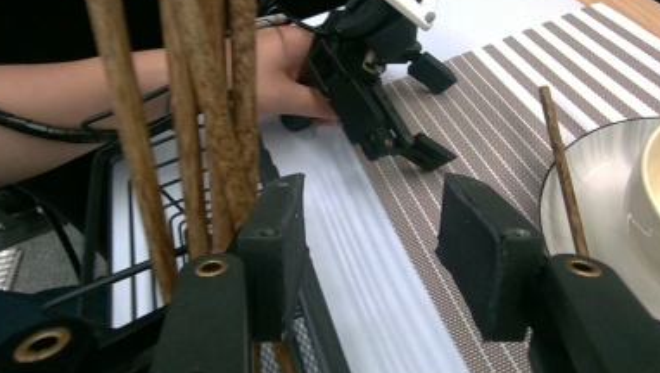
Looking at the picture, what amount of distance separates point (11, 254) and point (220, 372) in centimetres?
149.4

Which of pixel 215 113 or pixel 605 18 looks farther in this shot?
pixel 605 18

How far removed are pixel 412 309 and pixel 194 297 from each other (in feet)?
0.68

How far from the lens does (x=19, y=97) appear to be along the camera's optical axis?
0.27m

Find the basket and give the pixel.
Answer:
(135, 201)

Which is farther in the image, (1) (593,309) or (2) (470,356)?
(2) (470,356)

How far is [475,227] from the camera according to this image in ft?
0.26

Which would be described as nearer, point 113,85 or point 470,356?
point 113,85

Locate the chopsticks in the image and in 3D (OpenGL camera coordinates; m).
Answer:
[185, 104], at (-0.039, 0.022, -0.103)

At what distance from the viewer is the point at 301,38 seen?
279 millimetres

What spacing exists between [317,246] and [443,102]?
0.17m

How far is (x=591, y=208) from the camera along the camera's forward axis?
248 millimetres

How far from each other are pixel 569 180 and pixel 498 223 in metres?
0.20

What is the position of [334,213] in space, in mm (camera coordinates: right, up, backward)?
(4, -21, -294)

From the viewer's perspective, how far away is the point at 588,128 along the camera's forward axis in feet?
0.96

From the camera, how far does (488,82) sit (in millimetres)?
341

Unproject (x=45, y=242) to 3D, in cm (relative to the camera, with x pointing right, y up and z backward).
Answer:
(-90.6, -17.9, -122.4)

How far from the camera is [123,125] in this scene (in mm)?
101

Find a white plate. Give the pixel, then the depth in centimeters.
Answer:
[602, 189], 25.3 centimeters

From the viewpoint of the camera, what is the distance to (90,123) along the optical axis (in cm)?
28.2
